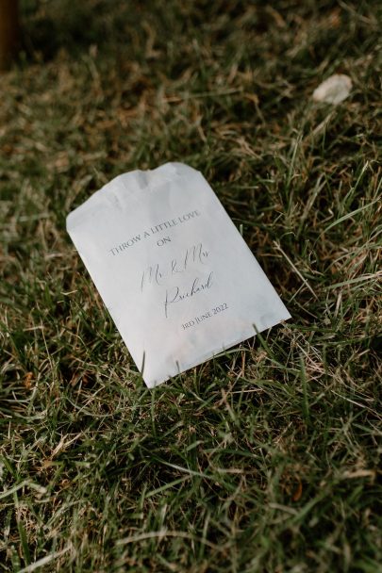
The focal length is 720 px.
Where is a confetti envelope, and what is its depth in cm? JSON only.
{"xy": [173, 269], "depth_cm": 55.1}
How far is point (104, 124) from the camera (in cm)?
68.9
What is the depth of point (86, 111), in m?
0.701
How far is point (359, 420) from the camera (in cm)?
51.3
